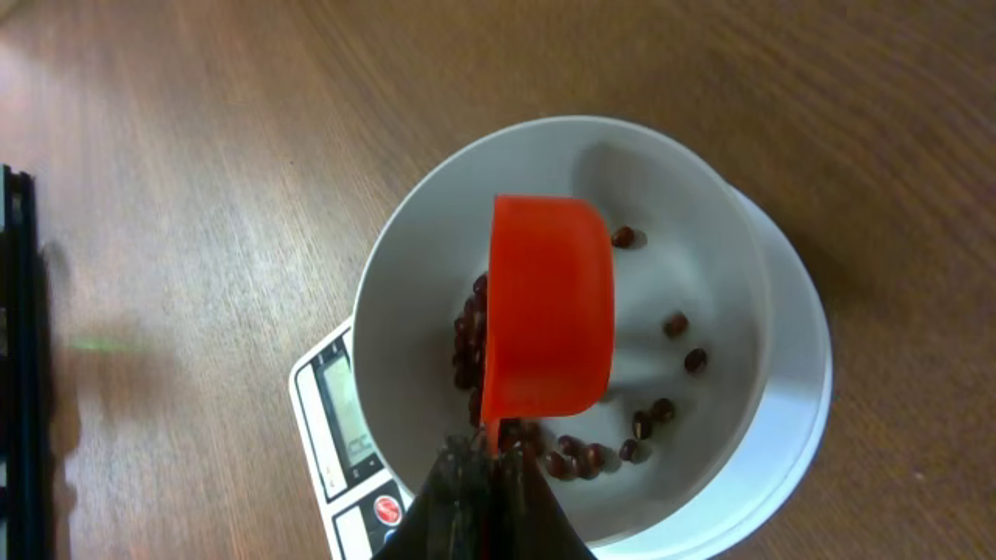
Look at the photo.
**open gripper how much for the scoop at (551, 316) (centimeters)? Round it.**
3 centimeters

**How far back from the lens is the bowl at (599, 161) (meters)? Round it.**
0.16 meters

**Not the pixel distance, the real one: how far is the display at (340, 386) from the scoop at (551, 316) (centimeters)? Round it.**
16 centimeters

